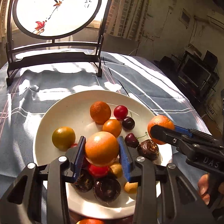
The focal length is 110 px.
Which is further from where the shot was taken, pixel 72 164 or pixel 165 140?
pixel 165 140

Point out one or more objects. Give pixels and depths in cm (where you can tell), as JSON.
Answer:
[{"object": "round painted screen", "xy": [56, 17]}, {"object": "smooth orange", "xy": [102, 148], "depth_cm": 9.1}, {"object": "white plate", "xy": [61, 120], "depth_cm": 18.3}]

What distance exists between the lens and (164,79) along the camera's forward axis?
0.522 metres

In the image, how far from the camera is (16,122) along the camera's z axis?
0.144 m

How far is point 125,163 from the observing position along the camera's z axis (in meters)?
0.077

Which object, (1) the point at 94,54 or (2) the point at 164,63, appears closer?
(1) the point at 94,54

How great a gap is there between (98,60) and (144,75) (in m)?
0.251

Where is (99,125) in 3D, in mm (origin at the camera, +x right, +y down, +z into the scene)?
(-24, 28, 213)

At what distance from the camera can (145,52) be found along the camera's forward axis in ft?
3.664

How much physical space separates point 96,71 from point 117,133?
29.2 cm

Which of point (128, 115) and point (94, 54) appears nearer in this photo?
point (128, 115)

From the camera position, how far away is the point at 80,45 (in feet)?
1.032

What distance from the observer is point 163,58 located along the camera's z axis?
108.4cm

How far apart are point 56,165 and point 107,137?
2.14 inches

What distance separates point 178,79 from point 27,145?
1.264 m

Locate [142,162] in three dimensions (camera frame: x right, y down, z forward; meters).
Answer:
(0.024, 0.038, 0.071)

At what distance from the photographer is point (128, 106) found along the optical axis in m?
0.256

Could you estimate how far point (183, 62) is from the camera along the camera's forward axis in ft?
3.871
